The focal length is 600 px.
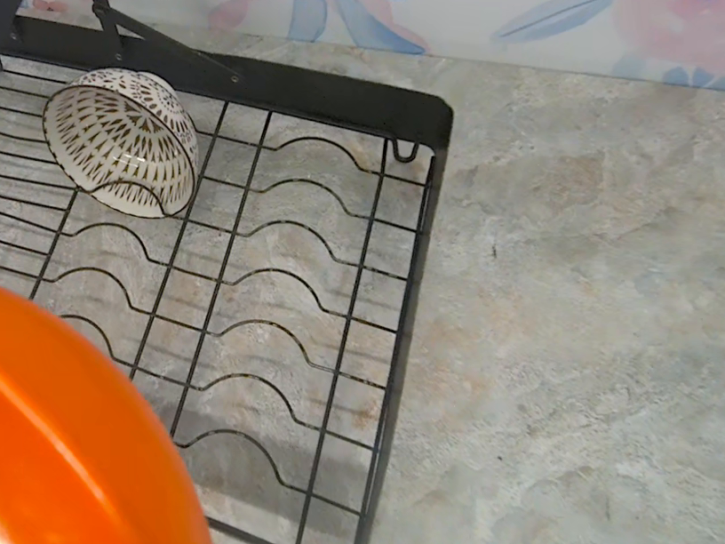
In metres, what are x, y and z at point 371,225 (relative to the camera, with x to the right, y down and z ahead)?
(0.002, -0.031, 0.441)

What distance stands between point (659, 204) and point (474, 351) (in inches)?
6.96

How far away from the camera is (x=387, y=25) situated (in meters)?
0.505

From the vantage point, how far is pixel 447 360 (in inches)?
16.92

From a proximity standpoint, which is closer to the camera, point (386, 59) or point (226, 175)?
point (226, 175)

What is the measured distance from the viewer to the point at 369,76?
0.514 meters

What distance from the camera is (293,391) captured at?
407 mm

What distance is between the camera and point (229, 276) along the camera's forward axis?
0.429 m

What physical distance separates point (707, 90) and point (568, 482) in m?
0.314

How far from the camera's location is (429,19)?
0.497m

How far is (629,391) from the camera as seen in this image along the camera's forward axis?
439 mm

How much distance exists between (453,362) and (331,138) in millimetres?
184

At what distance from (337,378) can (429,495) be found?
0.282 ft

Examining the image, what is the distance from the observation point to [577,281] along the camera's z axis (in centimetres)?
46.5

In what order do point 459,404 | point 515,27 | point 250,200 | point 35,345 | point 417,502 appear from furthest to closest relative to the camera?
1. point 515,27
2. point 250,200
3. point 459,404
4. point 417,502
5. point 35,345

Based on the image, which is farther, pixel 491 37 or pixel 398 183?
pixel 491 37

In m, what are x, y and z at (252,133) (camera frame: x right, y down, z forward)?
(-0.091, -0.104, 0.473)

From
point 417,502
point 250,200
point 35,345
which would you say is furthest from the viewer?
point 250,200

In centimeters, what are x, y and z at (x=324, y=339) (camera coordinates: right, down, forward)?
(-3.0, 4.3, 42.3)

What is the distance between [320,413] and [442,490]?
8.5 centimetres

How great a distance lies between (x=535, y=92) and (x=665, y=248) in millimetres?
145

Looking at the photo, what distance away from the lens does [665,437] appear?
43.1 cm
